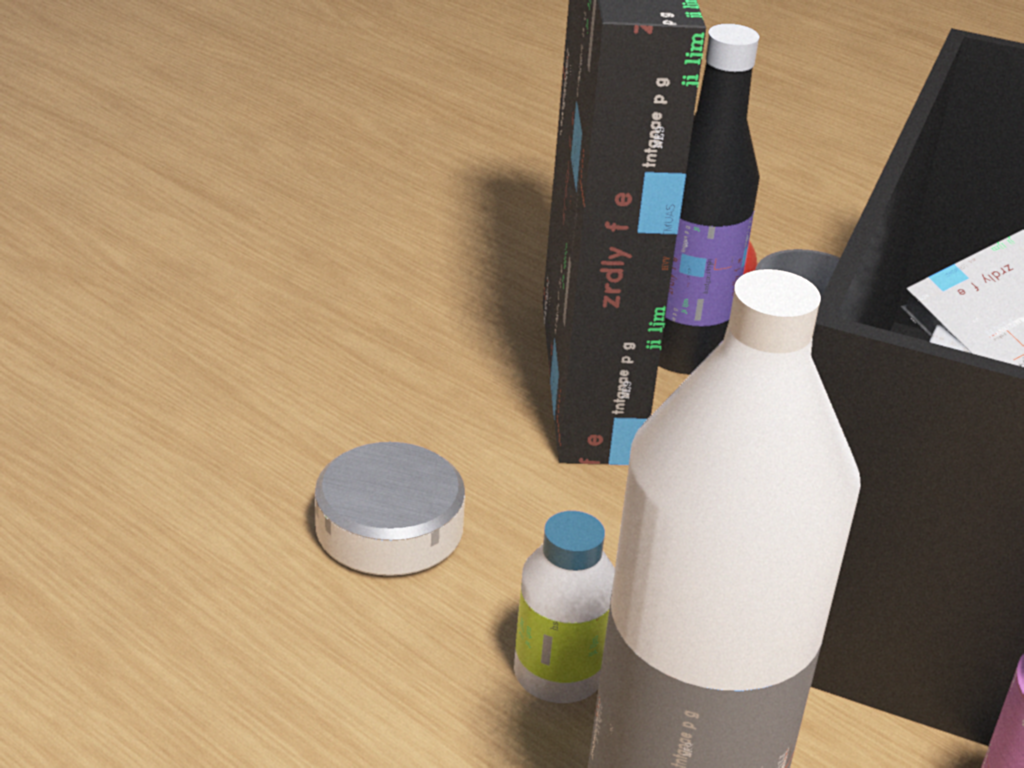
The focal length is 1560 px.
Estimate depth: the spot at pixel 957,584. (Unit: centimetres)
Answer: about 75.0 cm
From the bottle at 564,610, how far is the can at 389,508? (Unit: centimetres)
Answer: about 14.4 cm
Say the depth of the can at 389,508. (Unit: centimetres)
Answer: about 86.5 cm
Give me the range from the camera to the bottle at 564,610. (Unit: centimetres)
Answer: about 76.5 cm
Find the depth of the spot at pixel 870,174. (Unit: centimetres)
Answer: about 129.8 cm
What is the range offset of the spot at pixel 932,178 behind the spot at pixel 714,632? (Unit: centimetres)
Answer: about 45.2 cm
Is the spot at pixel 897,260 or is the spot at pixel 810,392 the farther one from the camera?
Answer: the spot at pixel 897,260
